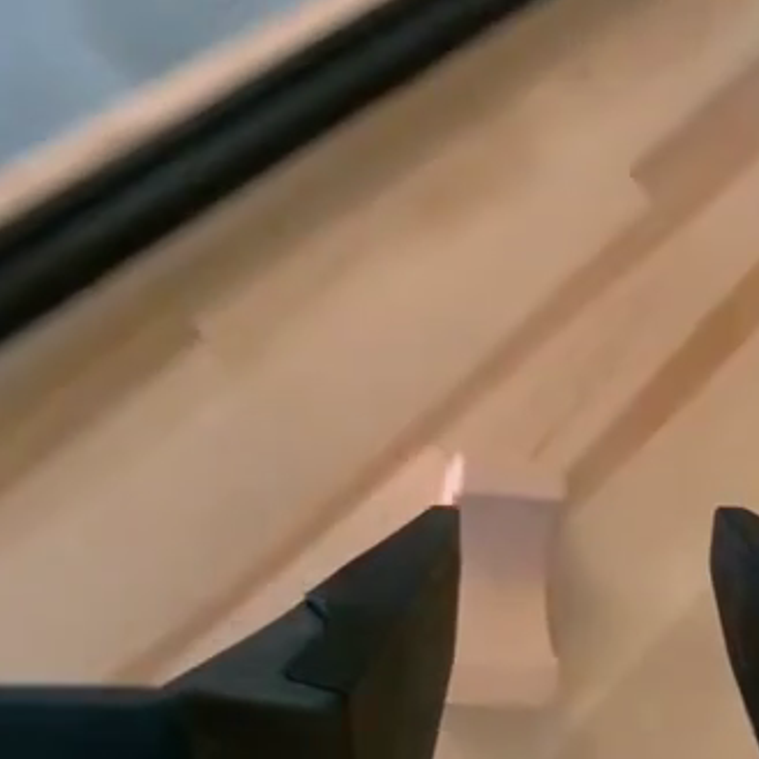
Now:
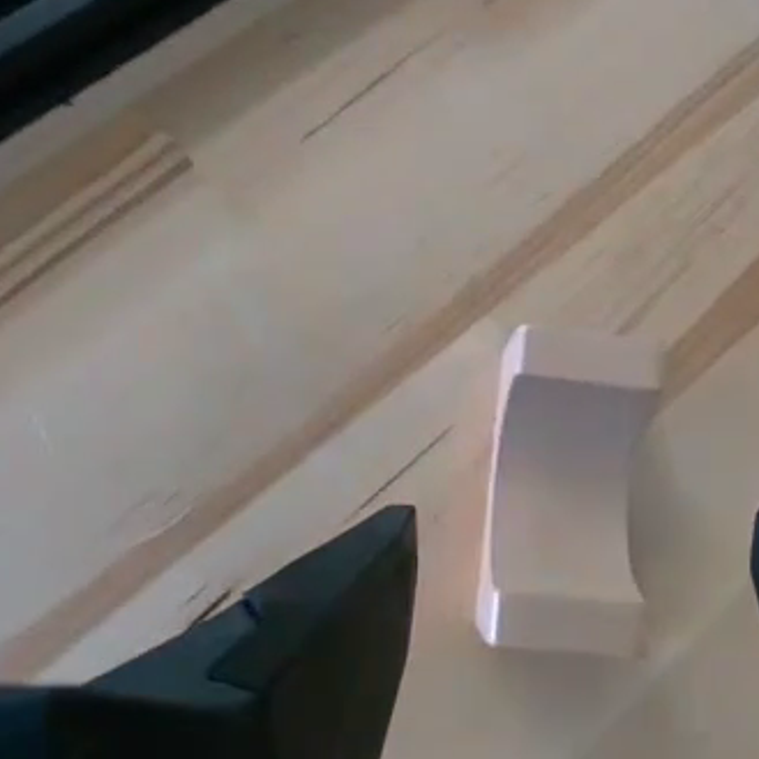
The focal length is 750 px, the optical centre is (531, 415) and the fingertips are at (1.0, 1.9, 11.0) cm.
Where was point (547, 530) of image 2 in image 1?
[484, 612]
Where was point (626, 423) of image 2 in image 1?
[541, 527]
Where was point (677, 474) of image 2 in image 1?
[584, 563]
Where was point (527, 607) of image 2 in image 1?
[470, 673]
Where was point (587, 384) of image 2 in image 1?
[510, 498]
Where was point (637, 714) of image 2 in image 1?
[562, 758]
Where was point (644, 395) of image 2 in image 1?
[554, 505]
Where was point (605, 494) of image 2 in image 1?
[527, 583]
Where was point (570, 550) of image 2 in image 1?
[502, 627]
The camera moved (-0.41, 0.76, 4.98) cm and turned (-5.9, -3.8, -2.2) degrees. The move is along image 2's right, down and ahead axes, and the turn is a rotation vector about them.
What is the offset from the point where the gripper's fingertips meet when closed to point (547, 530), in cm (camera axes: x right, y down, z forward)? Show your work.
Same point in image 1: (484, 612)
Lens distortion: small
Corrected for the turn = (484, 612) rotated by (5.9, 3.8, 2.2) degrees = (528, 530)
Parallax in x = 528 − 547 = -19 px
Pixels from centre = 528 − 531 = -3 px
Depth = (focal length × move right − pixels from centre × move ahead) ÷ parallax = (750 × (-0.41) − (-3) × 4.98) ÷ (-19) = (-307.5 − (-14.94)) ÷ (-19) = -292.56 ÷ (-19) = 15.4 cm
Right of the camera = (x − centre x) × depth ÷ focal length = (547 − 531) × 15.4 ÷ 750 = 0.3 cm
Down from the camera = (y − centre y) × depth ÷ focal length = (530 − 415) × 15.4 ÷ 750 = 2.4 cm
Offset = (right, down, depth) − fingertips = (0.3, 2.4, 15.4) − (1.0, 1.9, 11.0) = (-0.7, 0.5, 4.4) cm
Would the fingertips close on that exact spot? no
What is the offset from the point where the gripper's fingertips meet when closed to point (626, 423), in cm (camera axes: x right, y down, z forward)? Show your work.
Same point in image 1: (541, 527)
Lens distortion: small
Corrected for the turn = (541, 527) rotated by (5.9, 3.8, 2.2) degrees = (588, 450)
Parallax in x = 588 − 626 = -38 px
Pixels from centre = 588 − 531 = 57 px
Depth = (focal length × move right − pixels from centre × move ahead) ÷ parallax = (750 × (-0.41) − 57 × 4.98) ÷ (-38) = (-307.5 − 283.86) ÷ (-38) = -591.36 ÷ (-38) = 15.6 cm
Right of the camera = (x − centre x) × depth ÷ focal length = (626 − 531) × 15.6 ÷ 750 = 2.0 cm
Down from the camera = (y − centre y) × depth ÷ focal length = (423 − 415) × 15.6 ÷ 750 = 0.2 cm
Offset = (right, down, depth) − fingertips = (2.0, 0.2, 15.6) − (1.0, 1.9, 11.0) = (1.0, -1.7, 4.6) cm
Would the fingertips close on that exact spot? no
